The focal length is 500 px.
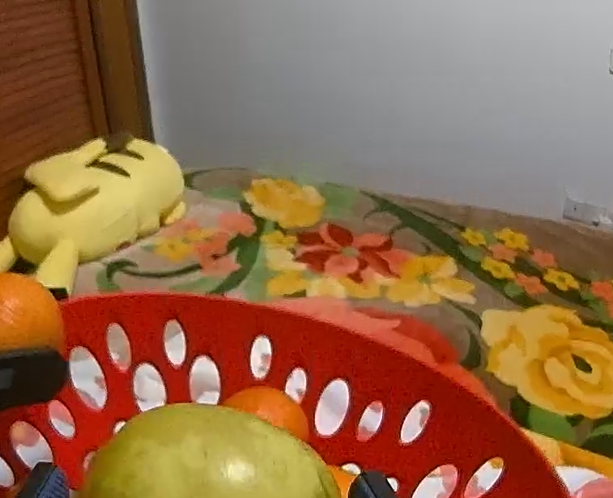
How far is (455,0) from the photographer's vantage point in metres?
1.573

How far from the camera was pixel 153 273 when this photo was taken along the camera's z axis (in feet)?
2.881

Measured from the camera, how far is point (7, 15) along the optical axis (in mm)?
768

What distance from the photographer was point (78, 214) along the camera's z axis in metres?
0.819

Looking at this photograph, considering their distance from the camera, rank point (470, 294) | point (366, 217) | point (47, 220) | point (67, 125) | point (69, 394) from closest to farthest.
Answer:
point (69, 394), point (47, 220), point (470, 294), point (67, 125), point (366, 217)

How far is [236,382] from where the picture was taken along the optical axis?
22.7 cm

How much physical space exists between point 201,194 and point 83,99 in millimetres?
361

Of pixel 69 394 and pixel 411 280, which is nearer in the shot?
pixel 69 394

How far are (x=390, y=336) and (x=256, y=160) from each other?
4.870ft

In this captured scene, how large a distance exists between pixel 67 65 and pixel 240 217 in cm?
52.0

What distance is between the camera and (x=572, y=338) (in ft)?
2.618

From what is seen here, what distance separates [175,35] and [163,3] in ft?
0.501

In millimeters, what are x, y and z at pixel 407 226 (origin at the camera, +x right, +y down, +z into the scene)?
(229, -55, 1114)

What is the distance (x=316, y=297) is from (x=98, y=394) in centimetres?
67.8

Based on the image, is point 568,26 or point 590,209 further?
point 590,209

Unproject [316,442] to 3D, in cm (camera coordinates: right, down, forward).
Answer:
(0.6, 8.8, 21.7)

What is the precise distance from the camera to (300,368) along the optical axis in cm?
22.6

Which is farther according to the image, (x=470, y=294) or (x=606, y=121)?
(x=606, y=121)

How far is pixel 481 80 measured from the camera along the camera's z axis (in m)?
1.684

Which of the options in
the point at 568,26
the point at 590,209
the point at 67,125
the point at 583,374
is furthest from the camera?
the point at 590,209

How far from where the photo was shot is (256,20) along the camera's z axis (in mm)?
1826

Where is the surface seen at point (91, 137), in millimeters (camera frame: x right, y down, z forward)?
(-487, -278, 1073)

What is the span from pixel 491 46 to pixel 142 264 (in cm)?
144.2
